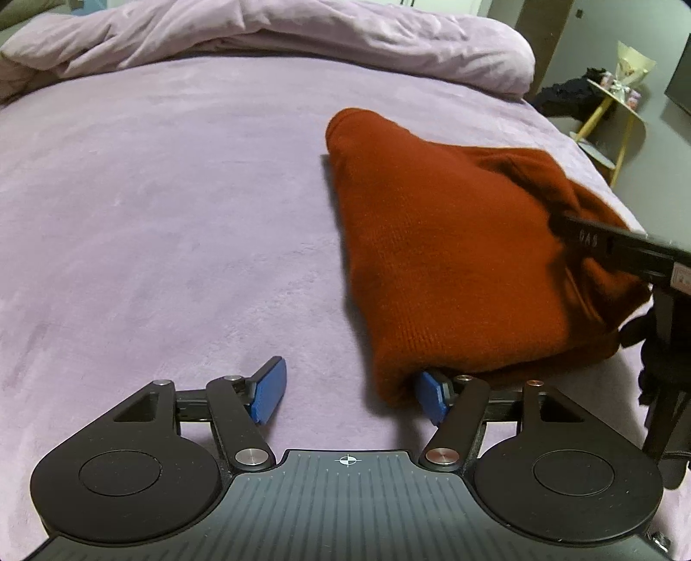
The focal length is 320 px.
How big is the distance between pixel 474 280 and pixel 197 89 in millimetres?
500

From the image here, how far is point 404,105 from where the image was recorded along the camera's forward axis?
45.2 cm

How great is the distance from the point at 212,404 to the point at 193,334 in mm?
94

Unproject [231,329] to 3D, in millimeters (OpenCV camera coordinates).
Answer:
(-63, 24, 170)

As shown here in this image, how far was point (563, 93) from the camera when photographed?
1551 millimetres

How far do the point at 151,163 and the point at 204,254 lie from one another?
0.518 feet

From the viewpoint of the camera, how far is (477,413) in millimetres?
80

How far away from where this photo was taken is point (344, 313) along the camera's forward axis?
0.617 feet

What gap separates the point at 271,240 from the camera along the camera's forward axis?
0.218m

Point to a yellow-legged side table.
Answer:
[613, 112]

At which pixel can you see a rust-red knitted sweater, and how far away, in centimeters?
[453, 241], 16.4 centimeters

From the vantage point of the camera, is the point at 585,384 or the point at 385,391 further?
the point at 585,384

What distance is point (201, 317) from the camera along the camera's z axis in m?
0.173

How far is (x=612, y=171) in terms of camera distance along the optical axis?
1464 millimetres

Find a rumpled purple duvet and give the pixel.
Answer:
[302, 39]

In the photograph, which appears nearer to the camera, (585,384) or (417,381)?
(417,381)

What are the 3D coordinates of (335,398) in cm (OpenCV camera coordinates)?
(-0.5, 5.6, 15.5)

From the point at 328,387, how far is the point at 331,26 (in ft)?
2.355

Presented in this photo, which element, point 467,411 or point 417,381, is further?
point 417,381

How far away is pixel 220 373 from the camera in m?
0.152

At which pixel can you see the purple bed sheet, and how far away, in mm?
(172, 216), 225 mm
